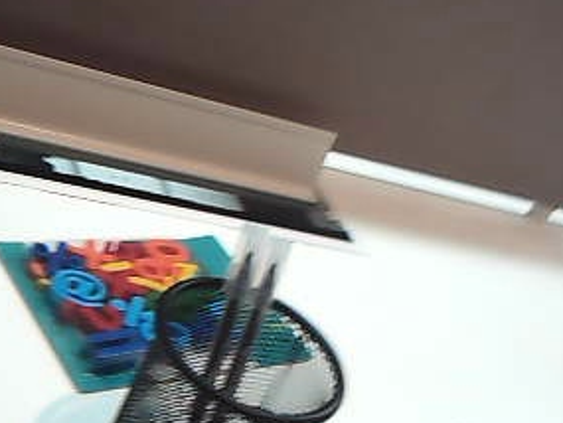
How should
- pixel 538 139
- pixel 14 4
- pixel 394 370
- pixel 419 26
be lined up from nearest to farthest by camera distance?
1. pixel 394 370
2. pixel 14 4
3. pixel 419 26
4. pixel 538 139

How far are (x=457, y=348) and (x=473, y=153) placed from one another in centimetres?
29.4

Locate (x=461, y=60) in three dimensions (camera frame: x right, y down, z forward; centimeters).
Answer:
(16.8, -14.2, 85.1)

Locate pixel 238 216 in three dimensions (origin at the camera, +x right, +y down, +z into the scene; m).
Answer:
(-0.035, 0.004, 0.716)

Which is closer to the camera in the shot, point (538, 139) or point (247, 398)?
point (247, 398)

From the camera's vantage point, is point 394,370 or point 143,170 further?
point 143,170

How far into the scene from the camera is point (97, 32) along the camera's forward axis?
2.341 feet

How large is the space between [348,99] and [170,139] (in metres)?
0.182

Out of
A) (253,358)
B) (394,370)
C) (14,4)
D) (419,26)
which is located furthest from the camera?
(419,26)

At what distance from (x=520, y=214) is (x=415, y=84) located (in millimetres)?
248

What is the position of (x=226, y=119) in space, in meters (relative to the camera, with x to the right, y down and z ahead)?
(-0.047, -0.079, 0.762)

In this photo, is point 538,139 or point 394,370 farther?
point 538,139

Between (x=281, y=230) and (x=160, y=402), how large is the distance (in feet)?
1.183

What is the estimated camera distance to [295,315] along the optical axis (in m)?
0.434

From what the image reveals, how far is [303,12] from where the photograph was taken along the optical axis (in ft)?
2.516

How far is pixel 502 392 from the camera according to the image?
66.2cm

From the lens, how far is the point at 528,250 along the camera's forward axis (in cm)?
92.8

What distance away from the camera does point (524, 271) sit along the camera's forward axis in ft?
2.878

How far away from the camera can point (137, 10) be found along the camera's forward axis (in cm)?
71.5

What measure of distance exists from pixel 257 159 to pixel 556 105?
1.083ft

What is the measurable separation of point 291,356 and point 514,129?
1.859 feet

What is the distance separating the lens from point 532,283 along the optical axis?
2.822 ft

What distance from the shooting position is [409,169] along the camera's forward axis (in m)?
0.915
